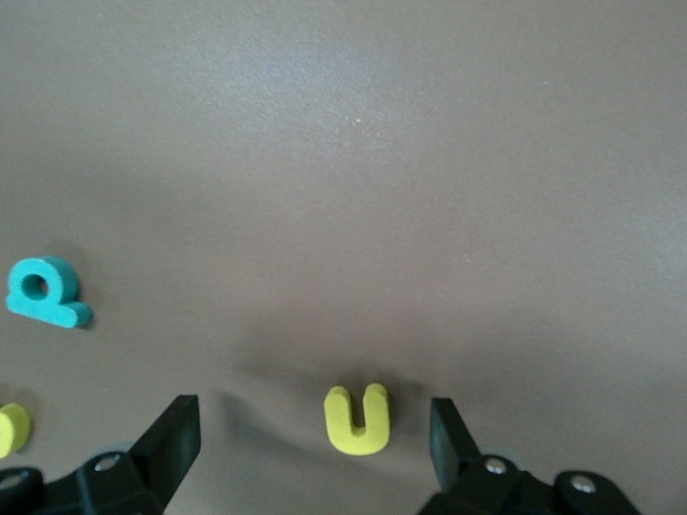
From where this photo was taken, how far away is the surface at column 439, row 30 in inches?
Its depth is about 5.8 in.
Give me the direct distance from the surface at column 180, row 498 to the surface at column 439, row 30. [inches]
It's about 8.3 in.
distance from camera to the surface at column 180, row 498 in inches?
The surface at column 180, row 498 sits about 6.8 in away.
